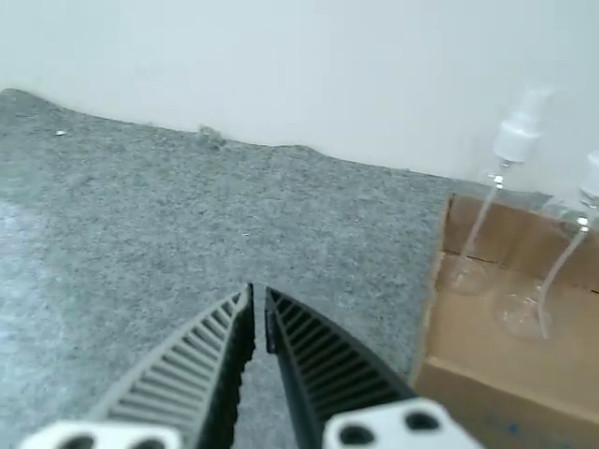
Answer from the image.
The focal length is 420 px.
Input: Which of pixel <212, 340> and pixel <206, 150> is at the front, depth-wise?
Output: pixel <212, 340>
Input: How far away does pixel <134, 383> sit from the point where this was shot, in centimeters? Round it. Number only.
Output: 9
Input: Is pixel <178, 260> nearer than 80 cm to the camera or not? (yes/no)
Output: Yes.
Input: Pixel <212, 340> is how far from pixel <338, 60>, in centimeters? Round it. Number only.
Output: 46
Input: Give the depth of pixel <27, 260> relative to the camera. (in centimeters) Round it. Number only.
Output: 37
